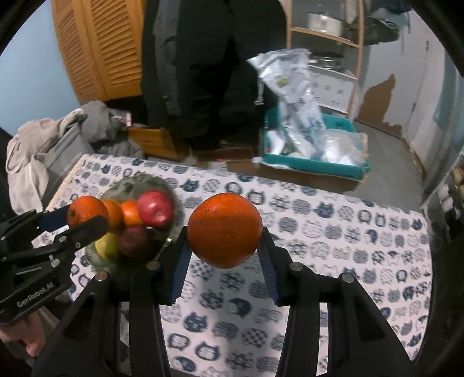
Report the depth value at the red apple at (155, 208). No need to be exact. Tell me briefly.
Its depth is about 12 inches.
